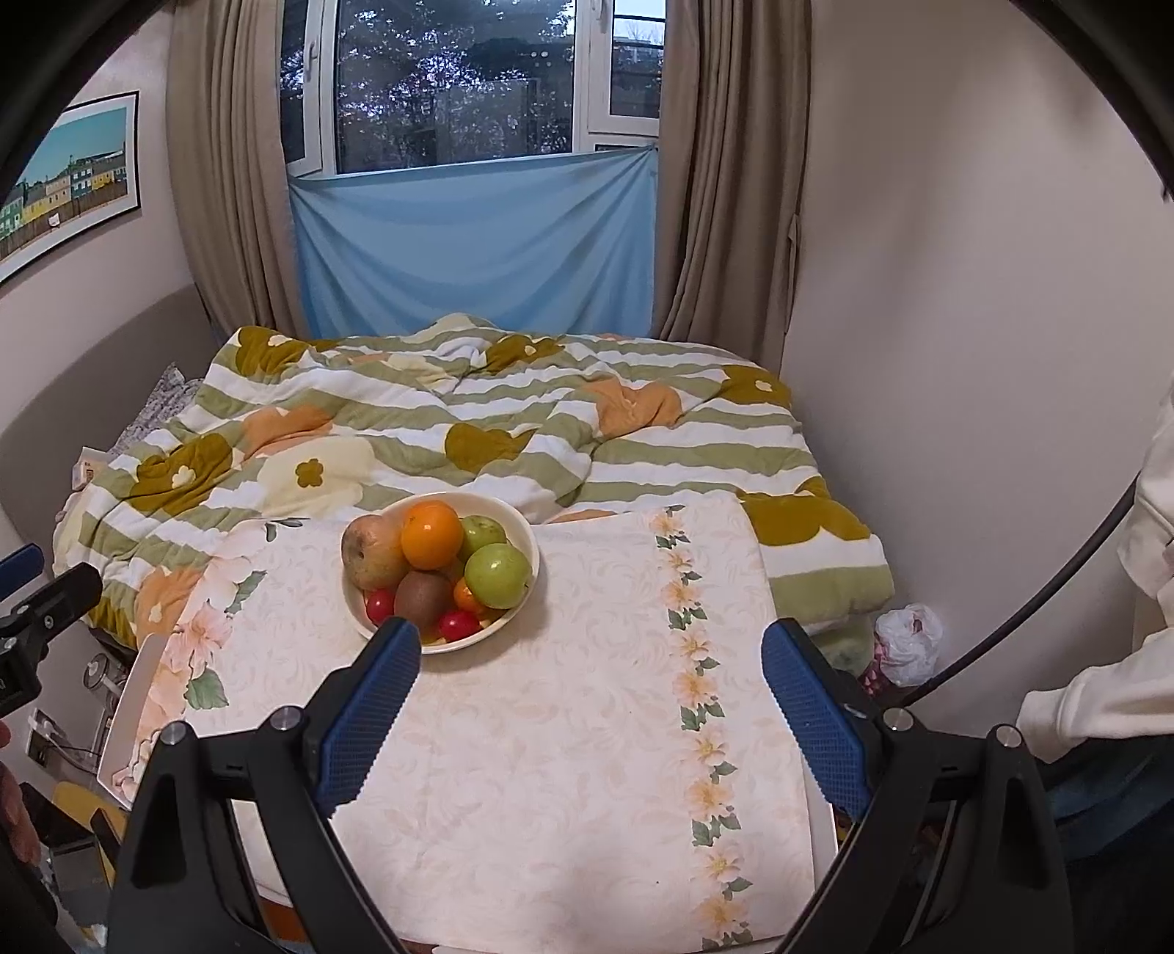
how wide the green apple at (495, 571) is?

Probably around 5.4 cm.

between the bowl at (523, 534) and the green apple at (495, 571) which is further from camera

The bowl is deeper.

